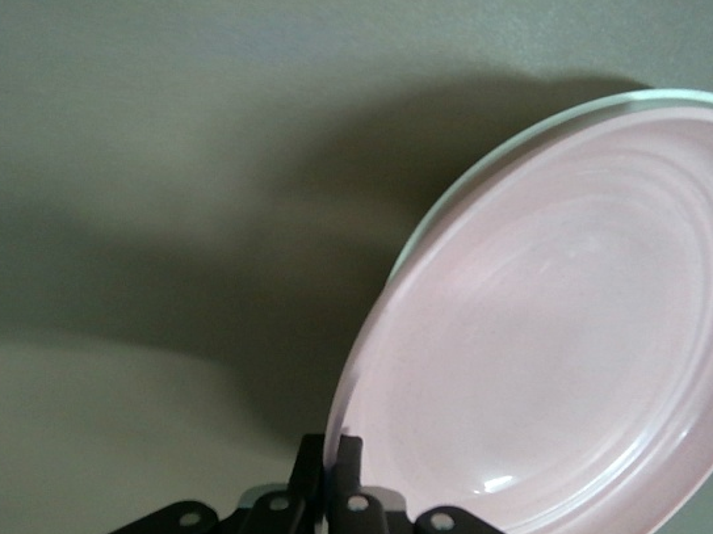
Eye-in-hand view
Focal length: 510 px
Q: The spot at (242, 11) vs the pink plate @ (582, 327): is the first one nearer the camera? Yes or no?
A: yes
Q: What's the camera depth reading for the spot at (474, 480), in inches? Reply in plain English.
A: I'd say 8.1 in.
Q: Guess how far the spot at (655, 446) is from the lens. Report lengths in inches. Reply in plain English.
A: 8.8 in from the camera.
Q: Give me the depth of the spot at (653, 13). Report lengths in inches. Reply in plain English.
A: Estimated at 7.1 in.
Q: Give me the range from the camera to the spot at (407, 156). Report lengths in inches. Reply in plain English.
A: About 7.5 in from the camera.
Q: How much distance lies between the pink plate @ (582, 327) and the spot at (242, 11), point to point, in inches? Reply in plain English.
A: I'd say 6.5 in.
Q: depth of the spot at (348, 267)
Report lengths in inches. Reply in plain English.
A: About 8.1 in from the camera.
